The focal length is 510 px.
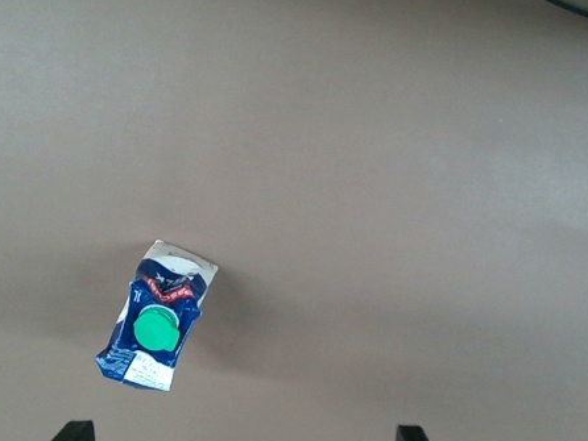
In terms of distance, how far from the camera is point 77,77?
1.773ft

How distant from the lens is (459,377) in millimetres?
605

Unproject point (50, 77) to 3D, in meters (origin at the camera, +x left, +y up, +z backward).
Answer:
(0.256, 0.151, -0.538)

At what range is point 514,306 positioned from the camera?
60.1 cm

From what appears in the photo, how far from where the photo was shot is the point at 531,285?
600 millimetres

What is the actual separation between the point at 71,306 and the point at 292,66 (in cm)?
36.0

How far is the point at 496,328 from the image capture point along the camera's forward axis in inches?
23.71

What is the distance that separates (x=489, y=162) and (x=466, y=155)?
0.095 feet

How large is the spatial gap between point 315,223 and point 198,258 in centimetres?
13.6

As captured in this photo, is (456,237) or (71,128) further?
(456,237)

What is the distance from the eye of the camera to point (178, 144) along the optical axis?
555mm

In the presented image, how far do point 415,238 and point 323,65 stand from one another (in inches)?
8.57

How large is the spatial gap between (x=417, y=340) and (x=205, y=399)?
259 mm

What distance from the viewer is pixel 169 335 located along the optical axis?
37.9 centimetres

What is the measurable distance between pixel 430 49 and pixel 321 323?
12.85 inches

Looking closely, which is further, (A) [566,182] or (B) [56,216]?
(A) [566,182]

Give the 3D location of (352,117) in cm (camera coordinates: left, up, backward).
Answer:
(-6.4, 11.2, -56.6)

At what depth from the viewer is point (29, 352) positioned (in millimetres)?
564

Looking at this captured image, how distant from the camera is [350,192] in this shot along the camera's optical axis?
1.883 ft

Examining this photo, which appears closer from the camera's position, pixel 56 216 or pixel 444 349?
pixel 56 216

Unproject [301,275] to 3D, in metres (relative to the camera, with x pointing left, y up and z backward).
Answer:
(-0.008, -0.063, -0.579)
